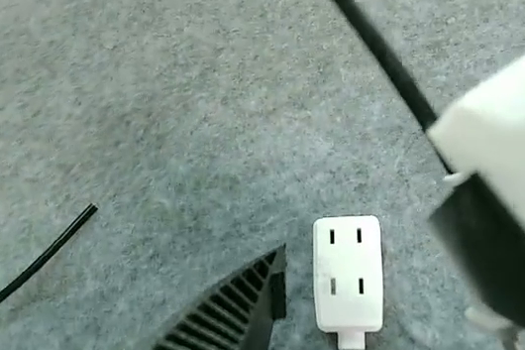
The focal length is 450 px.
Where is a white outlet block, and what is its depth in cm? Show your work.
Pixel: (346, 275)
Edge pixels: (346, 216), (350, 349)
Size in the image = √((350 − 346)² + (349 − 216)²) = 133 px
Physical size ≈ 5.6 cm
Depth = focal length × physical size ÷ size in the image = 450 × 5.6 ÷ 133 = 18.9 cm
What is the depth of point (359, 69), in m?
0.259
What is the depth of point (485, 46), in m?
0.247
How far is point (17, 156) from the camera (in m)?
0.285
